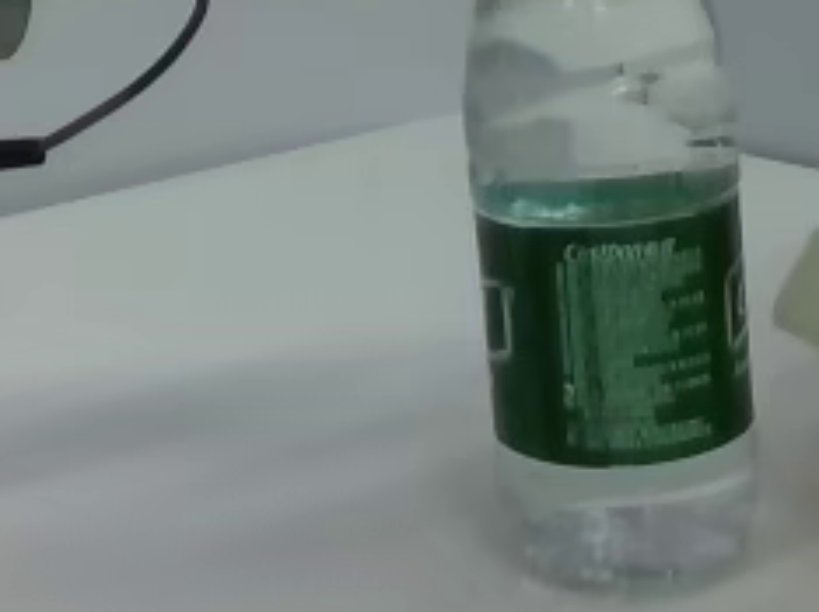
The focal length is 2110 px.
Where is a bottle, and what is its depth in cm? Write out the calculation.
Location: (600, 113)
Opposite edges: (480, 258), (738, 238)
Size in pixels = √((738 − 480)² + (258 − 238)²) = 259 px
Actual size ≈ 5.4 cm
Depth = focal length × actual size ÷ size in pixels = 2110 × 5.4 ÷ 259 = 44.0 cm
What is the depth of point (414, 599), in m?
0.479
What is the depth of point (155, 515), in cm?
54.9
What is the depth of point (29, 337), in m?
0.724
